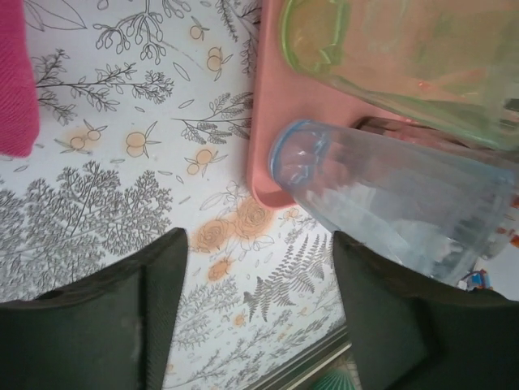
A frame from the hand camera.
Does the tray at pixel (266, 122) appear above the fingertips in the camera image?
Yes.
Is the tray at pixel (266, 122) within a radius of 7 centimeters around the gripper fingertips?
No.
